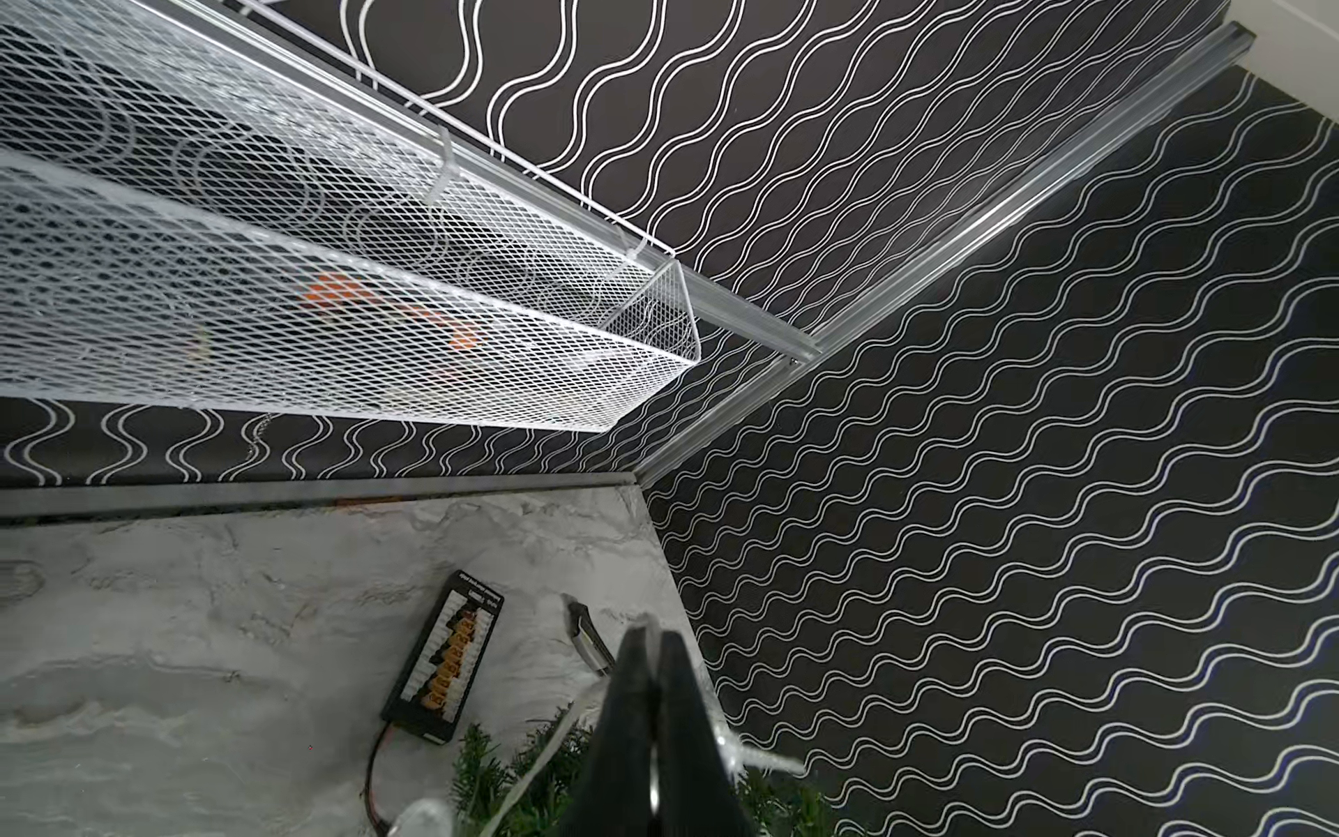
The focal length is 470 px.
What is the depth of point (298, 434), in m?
0.462
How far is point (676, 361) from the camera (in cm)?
33.1
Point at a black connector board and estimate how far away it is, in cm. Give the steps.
Location: (429, 692)
Endpoints: (416, 642), (477, 670)
Size in the image = sqrt((477 - 416)^2 + (670 - 642)^2) = 67 px
Physical size: about 6.9 cm
Distance = focal length * physical size / size in the image = 470 * 6.9 / 67 = 48.4 cm
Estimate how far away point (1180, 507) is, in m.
0.499
